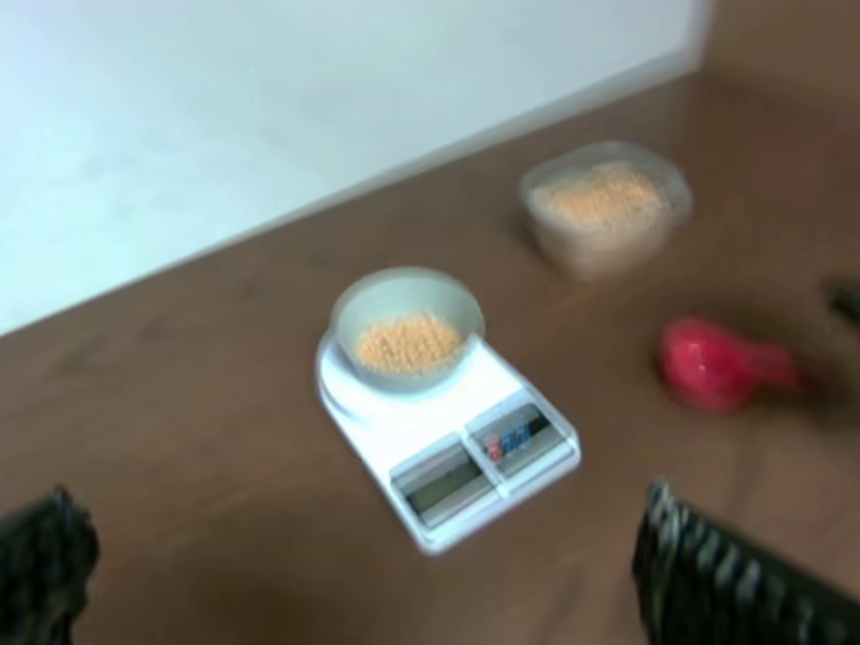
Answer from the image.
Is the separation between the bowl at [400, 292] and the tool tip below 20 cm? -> no
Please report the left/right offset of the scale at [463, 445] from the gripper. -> 7.6 cm to the right
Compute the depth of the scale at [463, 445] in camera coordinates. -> approximately 46.0 cm
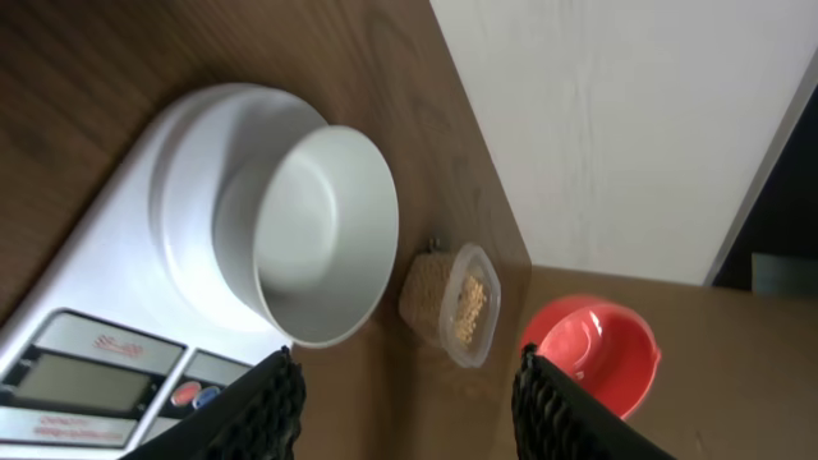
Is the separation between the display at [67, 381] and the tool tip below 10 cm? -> no
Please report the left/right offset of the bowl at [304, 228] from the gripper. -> 6.9 cm to the left
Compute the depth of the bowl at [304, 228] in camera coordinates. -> approximately 26.7 cm
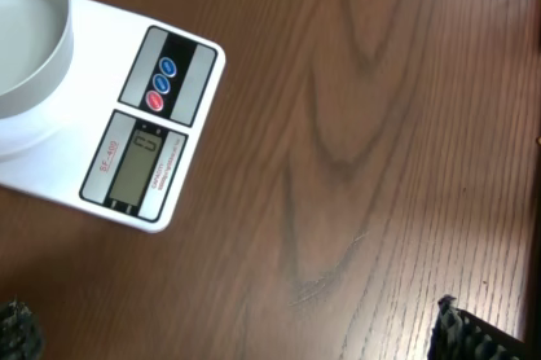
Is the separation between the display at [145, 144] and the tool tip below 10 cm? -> no
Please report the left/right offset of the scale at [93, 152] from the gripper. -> 9.9 cm to the left
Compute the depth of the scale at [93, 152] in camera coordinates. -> approximately 28.9 cm
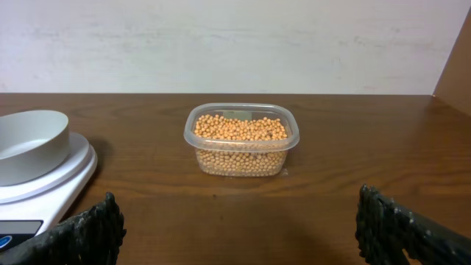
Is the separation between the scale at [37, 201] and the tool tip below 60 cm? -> yes
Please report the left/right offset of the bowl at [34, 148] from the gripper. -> 22.5 cm to the left
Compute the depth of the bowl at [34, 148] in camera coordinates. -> approximately 26.7 cm
